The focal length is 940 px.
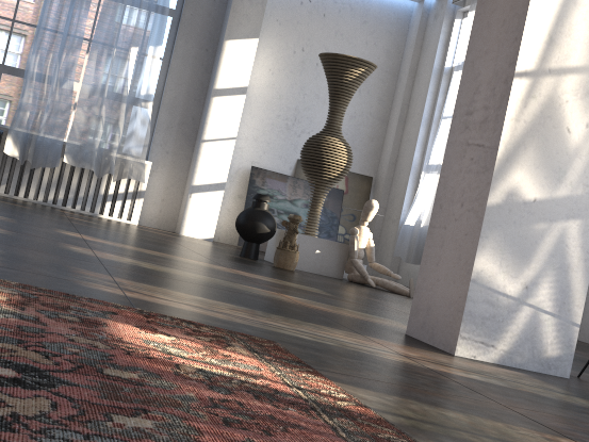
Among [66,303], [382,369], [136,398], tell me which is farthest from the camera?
[382,369]

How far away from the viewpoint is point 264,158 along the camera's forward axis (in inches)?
518

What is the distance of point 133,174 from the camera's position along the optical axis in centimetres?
1170

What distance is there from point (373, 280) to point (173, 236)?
8.88 feet

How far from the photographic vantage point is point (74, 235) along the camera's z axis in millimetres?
6752

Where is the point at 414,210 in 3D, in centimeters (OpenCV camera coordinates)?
(151, -14, 1197)

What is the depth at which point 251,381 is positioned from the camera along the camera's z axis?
7.47 feet

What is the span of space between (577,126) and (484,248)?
730 millimetres

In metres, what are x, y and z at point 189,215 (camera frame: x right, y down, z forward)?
(-1.41, -0.07, 12.54)

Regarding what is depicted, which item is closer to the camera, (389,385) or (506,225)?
(389,385)

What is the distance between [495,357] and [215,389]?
2521mm

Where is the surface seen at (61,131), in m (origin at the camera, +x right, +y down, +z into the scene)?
(-2.94, -1.12, 11.72)

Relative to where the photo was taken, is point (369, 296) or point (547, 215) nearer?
point (547, 215)

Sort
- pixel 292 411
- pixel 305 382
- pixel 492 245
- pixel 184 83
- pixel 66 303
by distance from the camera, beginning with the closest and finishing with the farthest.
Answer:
pixel 292 411
pixel 305 382
pixel 66 303
pixel 492 245
pixel 184 83

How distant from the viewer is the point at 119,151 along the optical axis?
39.1 feet

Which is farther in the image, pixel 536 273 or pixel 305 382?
pixel 536 273

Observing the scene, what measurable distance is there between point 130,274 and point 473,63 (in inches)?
79.1

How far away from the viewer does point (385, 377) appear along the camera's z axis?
118 inches

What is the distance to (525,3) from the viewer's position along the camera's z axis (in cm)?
435

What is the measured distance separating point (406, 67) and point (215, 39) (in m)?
2.75

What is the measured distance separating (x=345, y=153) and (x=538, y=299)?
18.8 ft

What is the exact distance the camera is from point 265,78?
1311 cm

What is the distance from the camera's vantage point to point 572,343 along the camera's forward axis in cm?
445
